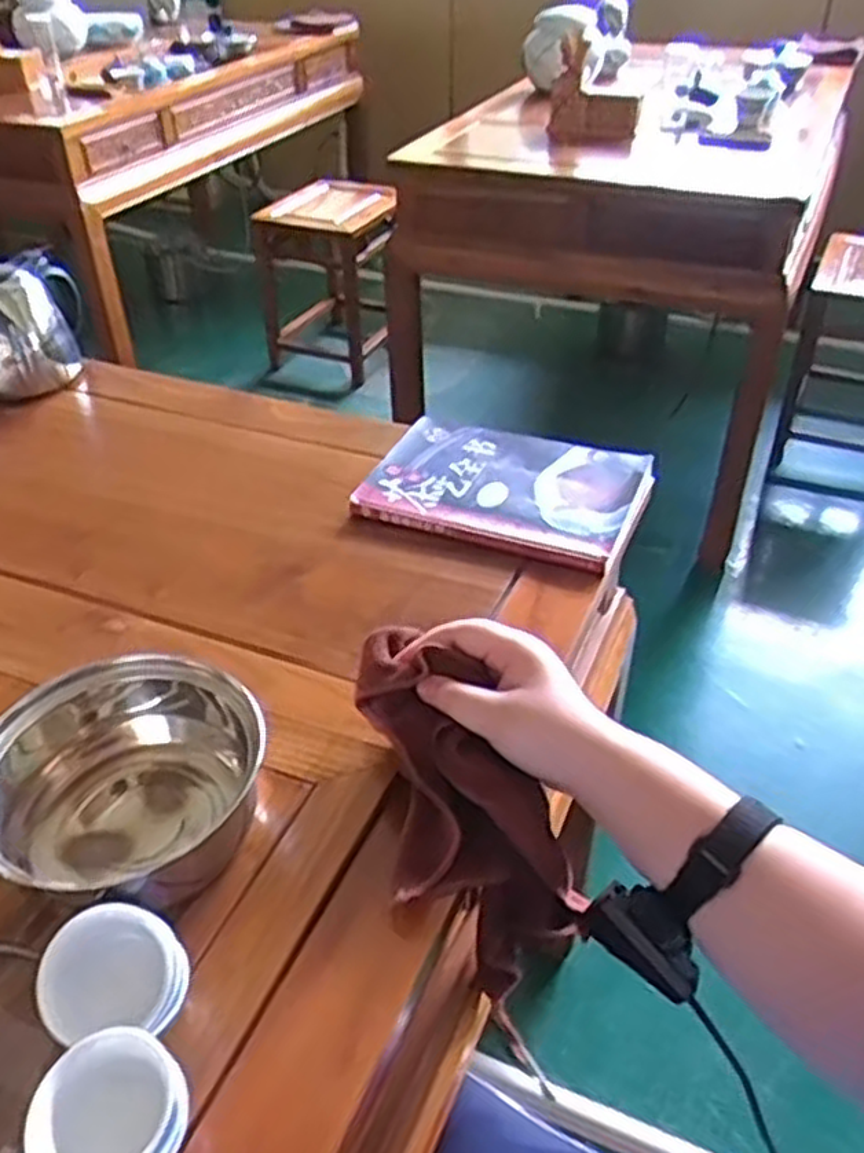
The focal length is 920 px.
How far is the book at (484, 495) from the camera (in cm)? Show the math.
Edge pixels: (370, 472), (641, 518)
Actual span ~ 25.5 cm
Span in pixels = sqrt((641 - 370)**2 + (518 - 472)**2) = 275 px
Depth = focal length * actual span / span in pixels = 920 * 25.5 / 275 = 85.3 cm
